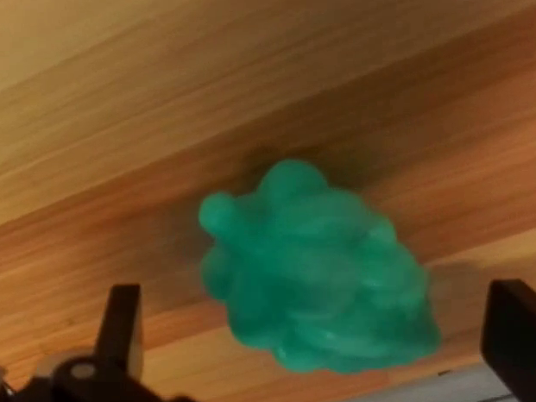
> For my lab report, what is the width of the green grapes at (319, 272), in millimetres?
About 40 mm.
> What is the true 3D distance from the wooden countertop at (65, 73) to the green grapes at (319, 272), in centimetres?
I get 6.8 cm.
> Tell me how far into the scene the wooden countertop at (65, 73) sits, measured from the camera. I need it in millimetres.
Close to 136 mm.
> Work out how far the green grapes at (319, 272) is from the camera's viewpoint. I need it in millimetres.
Maybe 124 mm.
